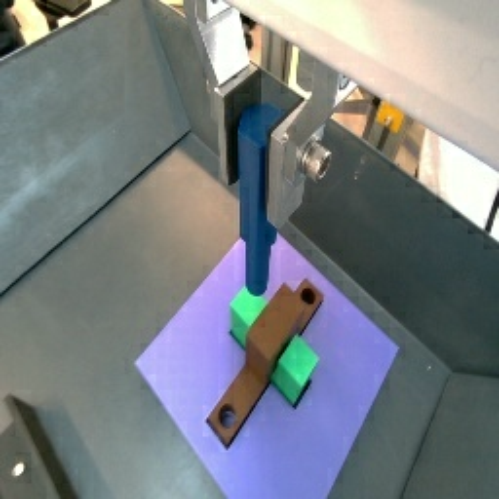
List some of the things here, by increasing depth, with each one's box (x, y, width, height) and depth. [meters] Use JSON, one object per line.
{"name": "brown bracket", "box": [207, 281, 117, 167], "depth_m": 0.305}
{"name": "green block", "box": [271, 335, 49, 70], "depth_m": 0.310}
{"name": "purple square board", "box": [136, 238, 262, 261], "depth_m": 0.325}
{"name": "green block", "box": [230, 287, 37, 62], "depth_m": 0.334}

